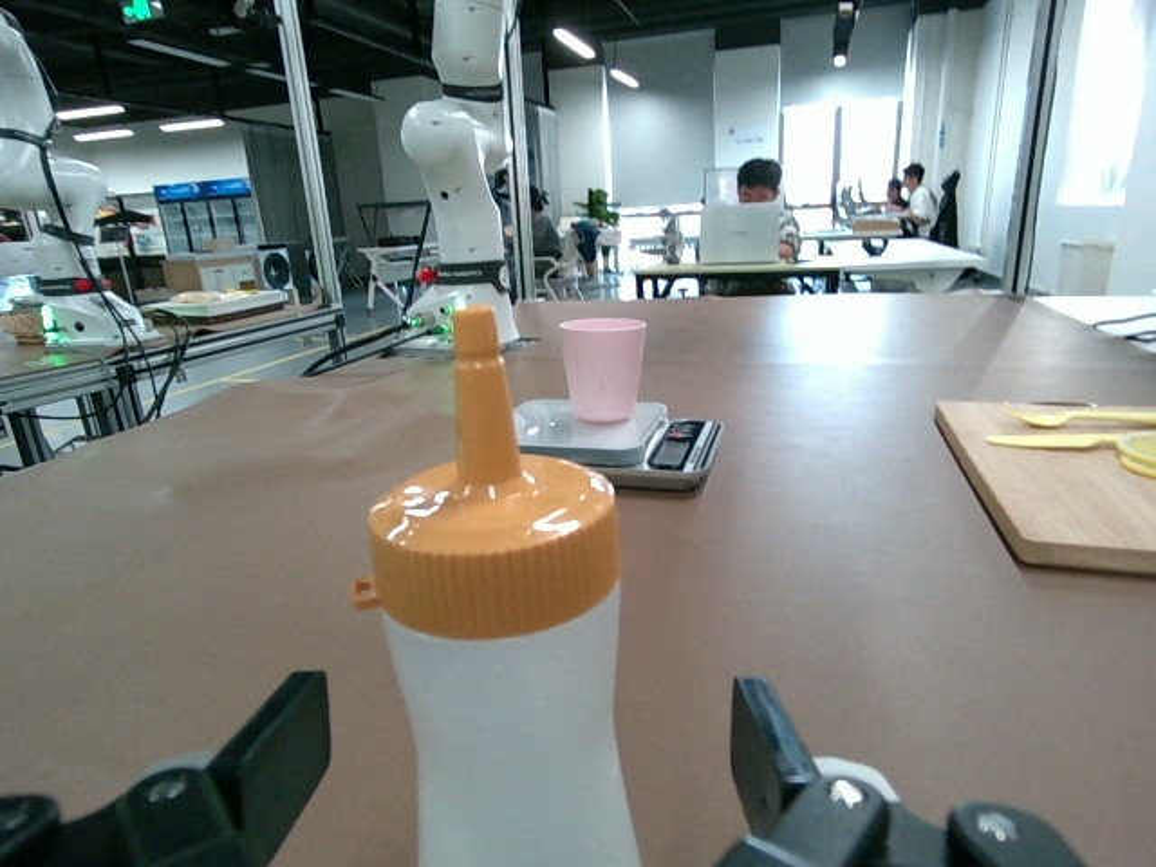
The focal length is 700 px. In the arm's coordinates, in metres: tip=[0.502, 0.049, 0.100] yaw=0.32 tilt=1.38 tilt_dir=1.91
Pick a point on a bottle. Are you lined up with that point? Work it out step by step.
Bottle: at (492, 586)
Spot straight below the gripper: (536, 691)
Offset right in the image ≈ -0.002 m
Offset up in the image ≈ -0.027 m (measured parallel to the ground, though from here the point appears above the landing spot)
Image right, in the arm's axes = (cos(yaw), sin(yaw)) = (cos(0.32), sin(0.32)) = (0.949, 0.315)
Image up, in the arm's axes = (-sin(yaw), cos(yaw)) = (-0.315, 0.949)
Move = offset right * image right + offset up * image up = -0.002 * (0.949, 0.315) + (-0.027) * (-0.315, 0.949) = (0.007, -0.026) m
Target = tip + move = (0.502, 0.049) + (0.007, -0.026) = (0.509, 0.023) m
Distance to move = sqrt(0.007^2 + (-0.026)^2) = 0.027 m
Lined up (within 0.02 m)? 0.027 >= 0.02, so no
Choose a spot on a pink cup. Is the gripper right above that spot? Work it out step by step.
Pink cup: at (600, 347)
Spot straight below the gripper: (536, 691)
Offset right in the image ≈ 0.029 m
Offset up in the image ≈ 0.441 m
Image right, in the arm's axes = (cos(yaw), sin(yaw)) = (cos(0.32), sin(0.32)) = (0.949, 0.315)
Image up, in the arm's axes = (-sin(yaw), cos(yaw)) = (-0.315, 0.949)
Move = offset right * image right + offset up * image up = 0.029 * (0.949, 0.315) + 0.441 * (-0.315, 0.949) = (-0.111, 0.428) m
Target = tip + move = (0.502, 0.049) + (-0.111, 0.428) = (0.391, 0.477) m
Distance to move = sqrt((-0.111)^2 + 0.428^2) = 0.442 m
Lined up (within 0.02 m)? 0.442 >= 0.02, so no
